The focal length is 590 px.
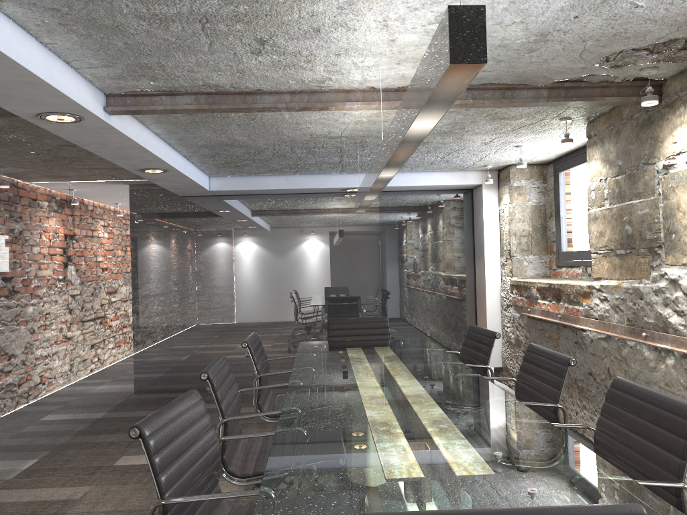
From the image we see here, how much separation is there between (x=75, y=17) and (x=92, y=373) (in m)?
3.67

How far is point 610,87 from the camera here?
10.2 ft

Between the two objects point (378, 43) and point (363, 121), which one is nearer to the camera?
point (378, 43)

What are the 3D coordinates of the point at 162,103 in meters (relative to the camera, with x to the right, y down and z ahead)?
(-0.93, -0.79, 3.04)

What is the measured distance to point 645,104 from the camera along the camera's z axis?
9.59ft

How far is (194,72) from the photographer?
2727 millimetres

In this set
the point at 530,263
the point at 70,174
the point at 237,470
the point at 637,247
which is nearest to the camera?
the point at 237,470

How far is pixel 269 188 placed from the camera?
5.82 meters

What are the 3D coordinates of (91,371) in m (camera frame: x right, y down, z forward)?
(-2.13, 0.97, 5.03)

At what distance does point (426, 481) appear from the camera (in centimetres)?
147

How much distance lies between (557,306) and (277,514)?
3635 mm

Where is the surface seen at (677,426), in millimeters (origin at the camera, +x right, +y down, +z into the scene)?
(924, 467, 1647)

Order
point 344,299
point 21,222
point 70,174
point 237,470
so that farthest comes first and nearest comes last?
point 344,299, point 70,174, point 21,222, point 237,470

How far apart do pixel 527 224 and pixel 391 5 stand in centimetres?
388

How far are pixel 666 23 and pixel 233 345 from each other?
4.92 m

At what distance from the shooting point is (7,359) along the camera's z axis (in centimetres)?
370

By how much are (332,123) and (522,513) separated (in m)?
3.08

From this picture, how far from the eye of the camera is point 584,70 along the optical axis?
2852 mm

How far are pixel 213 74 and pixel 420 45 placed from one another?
3.17 ft

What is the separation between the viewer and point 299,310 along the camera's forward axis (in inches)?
245

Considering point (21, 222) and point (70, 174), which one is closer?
point (21, 222)

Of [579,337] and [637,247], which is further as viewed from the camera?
[579,337]

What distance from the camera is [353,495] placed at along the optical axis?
1392 mm
